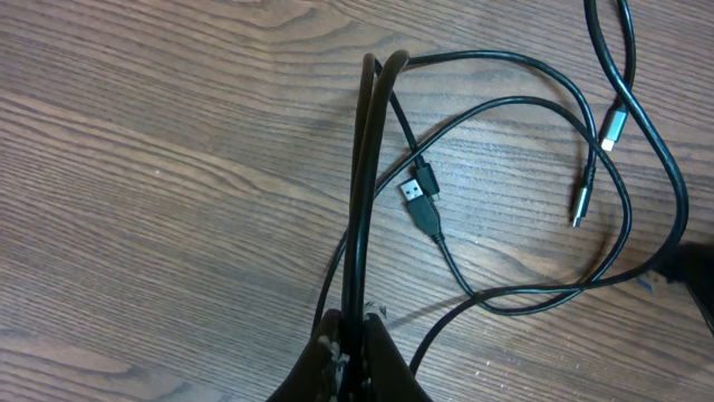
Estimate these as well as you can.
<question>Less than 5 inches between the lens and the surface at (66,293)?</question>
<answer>No</answer>
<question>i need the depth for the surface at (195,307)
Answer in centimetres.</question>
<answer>The surface at (195,307) sits about 25.5 centimetres away.</answer>
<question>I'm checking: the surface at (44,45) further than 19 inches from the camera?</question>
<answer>No</answer>
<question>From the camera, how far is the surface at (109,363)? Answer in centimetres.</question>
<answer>25.6 centimetres, roughly.</answer>
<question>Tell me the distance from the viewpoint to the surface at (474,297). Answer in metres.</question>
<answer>The camera is 0.254 metres from the surface at (474,297).</answer>
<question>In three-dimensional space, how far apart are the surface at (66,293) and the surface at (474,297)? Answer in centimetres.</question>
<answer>Approximately 28.9 centimetres.</answer>
